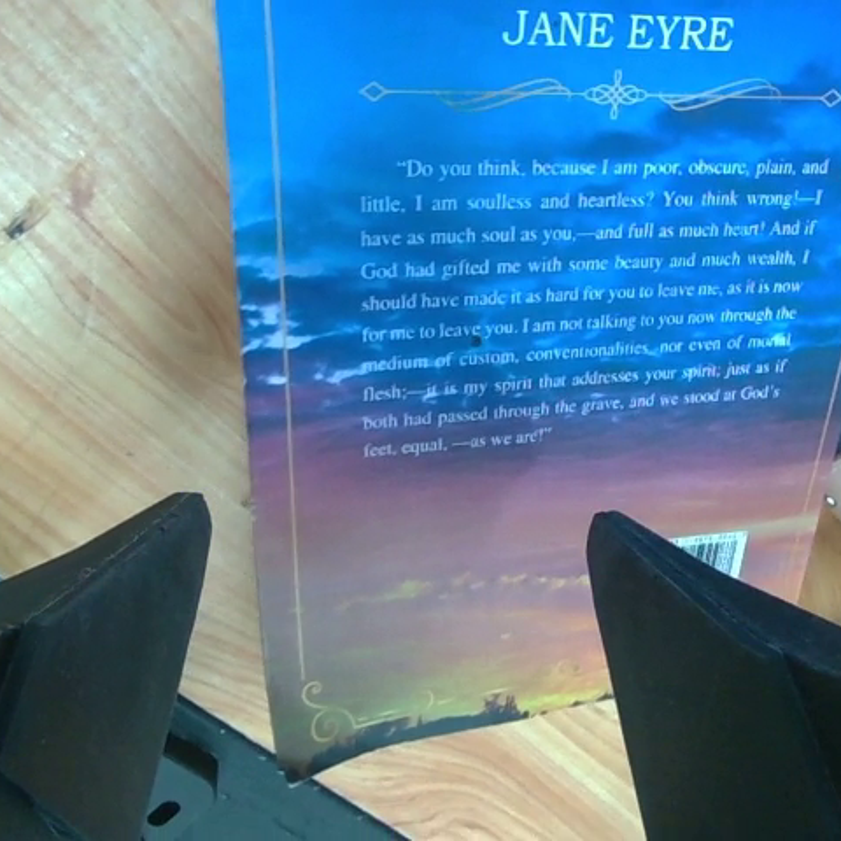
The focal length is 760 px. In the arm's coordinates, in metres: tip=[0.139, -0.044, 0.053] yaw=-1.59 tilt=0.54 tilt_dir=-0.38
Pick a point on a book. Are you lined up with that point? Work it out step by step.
Book: at (566, 200)
Going straight down, the gripper lands at: (379, 486)
Error right in the picture ≈ 0.037 m
Error up in the picture ≈ 0.060 m
Picture right, in the arm's axes = (cos(yaw), sin(yaw)) = (cos(-1.59), sin(-1.59)) = (-0.019, -1.000)
Picture up, in the arm's axes = (-sin(yaw), cos(yaw)) = (1.000, -0.019)
Move = error right * picture right + error up * picture up = 0.037 * (-0.019, -1.000) + 0.060 * (1.000, -0.019) = (0.059, -0.038) m
Goal = tip + move = (0.139, -0.044) + (0.059, -0.038) = (0.198, -0.082) m
Length of the move = sqrt(0.059^2 + (-0.038)^2) = 0.070 m
Lined up (within 0.02 m)? 0.070 >= 0.02, so no
